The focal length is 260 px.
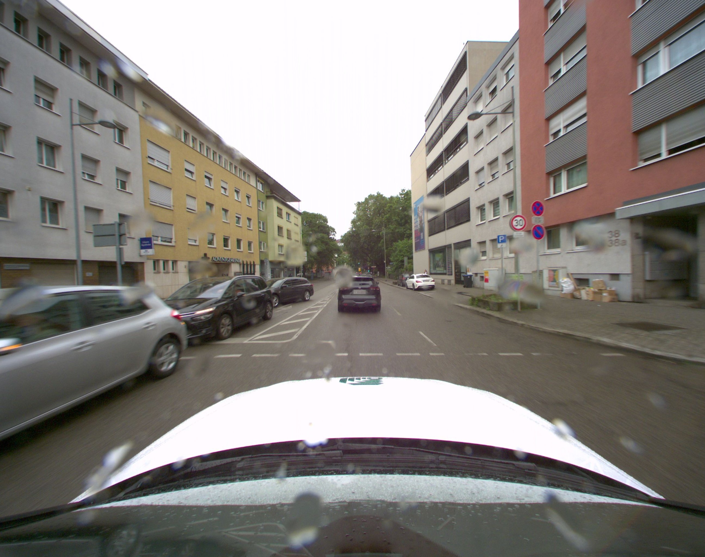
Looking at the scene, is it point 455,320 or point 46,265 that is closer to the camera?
point 455,320

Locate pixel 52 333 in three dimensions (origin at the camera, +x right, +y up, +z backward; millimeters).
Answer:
(-3435, -630, -2971)

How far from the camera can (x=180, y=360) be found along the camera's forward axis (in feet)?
14.6

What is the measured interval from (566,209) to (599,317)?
6.51 m

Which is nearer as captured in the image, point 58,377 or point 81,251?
point 58,377

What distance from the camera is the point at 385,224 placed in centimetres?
6981

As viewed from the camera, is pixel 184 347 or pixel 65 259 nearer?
pixel 184 347

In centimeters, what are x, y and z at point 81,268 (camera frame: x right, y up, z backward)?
(-1570, 48, -1499)

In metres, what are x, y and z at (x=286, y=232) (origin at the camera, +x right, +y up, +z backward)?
(-11.65, 7.12, -43.17)

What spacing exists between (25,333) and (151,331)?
1293 mm

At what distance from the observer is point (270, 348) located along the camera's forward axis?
6208 millimetres

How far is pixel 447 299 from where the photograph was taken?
610 inches

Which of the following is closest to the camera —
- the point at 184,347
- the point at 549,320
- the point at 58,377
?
the point at 58,377

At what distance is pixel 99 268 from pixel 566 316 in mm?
24219

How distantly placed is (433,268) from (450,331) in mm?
25600

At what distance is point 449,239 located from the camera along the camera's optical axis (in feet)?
85.8

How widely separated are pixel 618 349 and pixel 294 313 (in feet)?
33.0

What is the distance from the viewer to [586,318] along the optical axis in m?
8.47

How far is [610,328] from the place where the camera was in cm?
707

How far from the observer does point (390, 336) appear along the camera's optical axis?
7249 mm

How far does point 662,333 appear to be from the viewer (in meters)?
6.24

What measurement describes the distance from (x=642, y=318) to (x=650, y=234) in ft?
13.7

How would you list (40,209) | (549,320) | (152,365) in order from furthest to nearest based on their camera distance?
1. (40,209)
2. (549,320)
3. (152,365)
